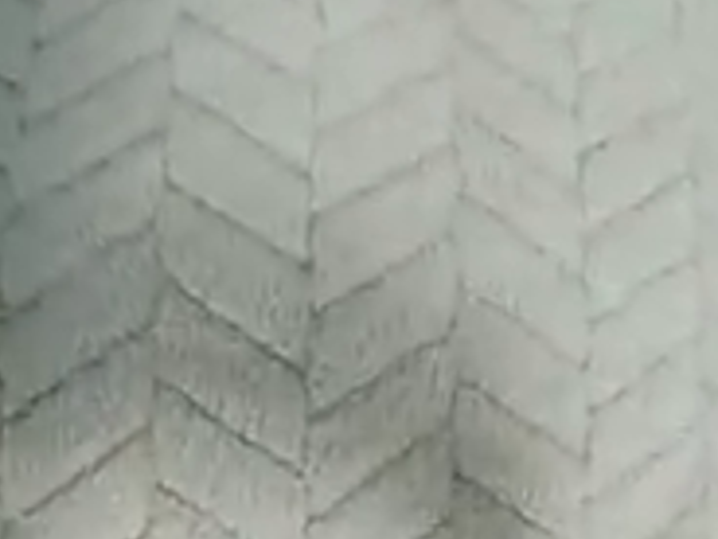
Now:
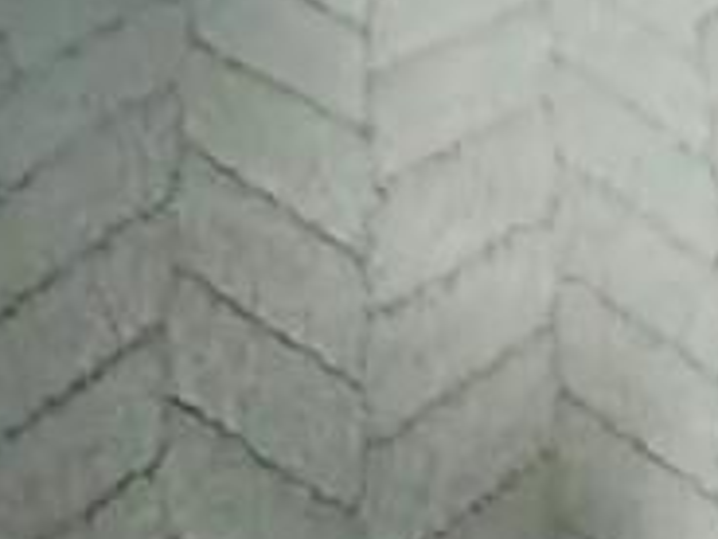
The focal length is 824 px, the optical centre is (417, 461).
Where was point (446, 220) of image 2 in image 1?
[369, 333]
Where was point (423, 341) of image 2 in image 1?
[350, 433]
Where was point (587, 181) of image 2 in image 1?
[482, 297]
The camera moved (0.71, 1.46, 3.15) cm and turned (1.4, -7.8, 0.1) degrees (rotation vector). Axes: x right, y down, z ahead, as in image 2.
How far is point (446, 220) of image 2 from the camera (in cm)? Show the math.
Match in image 1: (369, 333)
Lens distortion: small
With the camera's turn undone = (369, 333) rotated by (-1.4, 7.8, -0.1) degrees = (481, 353)
Shift in y = 353 - 220 = 133 px
Pixels from centre = 353 - 461 = -108 px
Depth = (focal length · move down - pixels from centre · move ahead) / shift = (824 · 1.46 - (-108) · 3.15) / 133 = (1203.04 - (-340.2)) / 133 = 1543.24 / 133 = 11.6 cm
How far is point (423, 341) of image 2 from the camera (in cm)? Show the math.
Match in image 1: (350, 433)
Lens distortion: small
With the camera's turn undone = (350, 433) rotated by (-1.4, 7.8, -0.1) degrees = (462, 453)
Shift in y = 453 - 341 = 112 px
Pixels from centre = 453 - 461 = -8 px
Depth = (focal length · move down - pixels from centre · move ahead) / shift = (824 · 1.46 - (-8) · 3.15) / 112 = (1203.04 - (-25.2)) / 112 = 1228.24 / 112 = 11.0 cm
